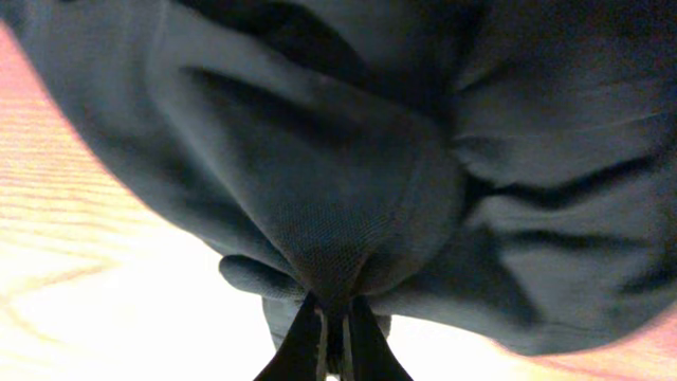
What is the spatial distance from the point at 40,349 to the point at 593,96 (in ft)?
1.273

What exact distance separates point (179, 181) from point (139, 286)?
79mm

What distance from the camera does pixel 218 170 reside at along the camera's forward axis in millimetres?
196

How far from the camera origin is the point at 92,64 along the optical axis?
0.204 m

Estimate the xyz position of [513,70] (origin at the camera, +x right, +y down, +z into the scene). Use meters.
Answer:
(0.091, -0.060, 0.174)

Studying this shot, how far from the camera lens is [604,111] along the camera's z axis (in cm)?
17.4

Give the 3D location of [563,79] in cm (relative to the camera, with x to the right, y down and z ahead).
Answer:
(11.5, -5.5, 17.2)

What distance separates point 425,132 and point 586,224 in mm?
103

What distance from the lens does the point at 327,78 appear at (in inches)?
7.36

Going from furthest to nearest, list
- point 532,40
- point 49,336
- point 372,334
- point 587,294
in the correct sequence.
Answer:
1. point 49,336
2. point 587,294
3. point 532,40
4. point 372,334

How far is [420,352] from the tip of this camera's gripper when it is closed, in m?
0.141

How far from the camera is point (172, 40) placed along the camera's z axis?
0.191m

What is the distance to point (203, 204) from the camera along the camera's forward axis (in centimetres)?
20.6

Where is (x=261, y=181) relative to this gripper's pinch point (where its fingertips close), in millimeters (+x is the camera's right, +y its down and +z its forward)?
(-40, -39, 94)

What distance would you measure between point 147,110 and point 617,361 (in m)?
0.310

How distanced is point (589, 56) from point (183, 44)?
0.212 metres

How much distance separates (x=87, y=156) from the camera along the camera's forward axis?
213mm

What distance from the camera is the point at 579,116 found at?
0.176 m

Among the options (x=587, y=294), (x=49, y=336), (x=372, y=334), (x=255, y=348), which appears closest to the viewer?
(x=372, y=334)

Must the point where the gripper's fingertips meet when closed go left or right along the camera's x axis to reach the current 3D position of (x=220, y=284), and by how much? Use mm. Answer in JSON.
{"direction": "left", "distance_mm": 73}

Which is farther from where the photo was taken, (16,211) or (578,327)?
(16,211)

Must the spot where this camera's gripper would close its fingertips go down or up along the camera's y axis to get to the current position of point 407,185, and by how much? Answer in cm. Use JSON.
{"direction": "up", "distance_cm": 3.7}

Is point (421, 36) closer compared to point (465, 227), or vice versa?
point (421, 36)

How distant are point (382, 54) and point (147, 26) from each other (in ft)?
0.437

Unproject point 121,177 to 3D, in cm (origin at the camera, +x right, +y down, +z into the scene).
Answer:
(-13.3, -0.7, 21.1)

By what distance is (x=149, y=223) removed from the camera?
0.216 m

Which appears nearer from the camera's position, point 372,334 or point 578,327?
point 372,334
